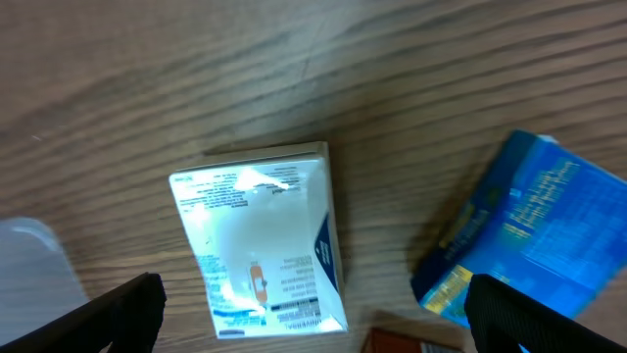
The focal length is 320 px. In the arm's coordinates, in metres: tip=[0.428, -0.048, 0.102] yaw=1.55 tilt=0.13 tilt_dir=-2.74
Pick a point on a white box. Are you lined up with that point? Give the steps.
White box: pixel (253, 199)
Spot straight below the gripper: (318, 202)
Gap right in the picture ≈ -0.033 m
Gap up in the picture ≈ 0.000 m
Picture right, in the arm's axes = (cos(yaw), sin(yaw)) = (cos(1.55), sin(1.55)) = (0.021, 1.000)
Picture up, in the arm's axes = (-sin(yaw), cos(yaw)) = (-1.000, 0.021)
Move = gap right × picture right + gap up × picture up = -0.033 × (0.021, 1.000) + 0.000 × (-1.000, 0.021) = (-0.001, -0.033) m
Target = tip + move = (0.428, -0.048) + (-0.001, -0.033) = (0.427, -0.081) m
Distance to move = √((-0.001)² + (-0.033)²) = 0.033 m
Lined up (within 0.02 m)? 0.033 ≥ 0.02, so no
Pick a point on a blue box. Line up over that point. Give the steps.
Blue box: pixel (536, 233)
Spot straight below the gripper: (318, 202)
Gap right in the picture ≈ 0.112 m
Gap up in the picture ≈ -0.016 m
Picture right, in the arm's axes = (cos(yaw), sin(yaw)) = (cos(1.55), sin(1.55)) = (0.021, 1.000)
Picture up, in the arm's axes = (-sin(yaw), cos(yaw)) = (-1.000, 0.021)
Move = gap right × picture right + gap up × picture up = 0.112 × (0.021, 1.000) + (-0.016) × (-1.000, 0.021) = (0.018, 0.112) m
Target = tip + move = (0.428, -0.048) + (0.018, 0.112) = (0.446, 0.064) m
Distance to move = √(0.018² + 0.112²) = 0.113 m
Lined up to begin with (within 0.02 m)? 0.113 ≥ 0.02, so no
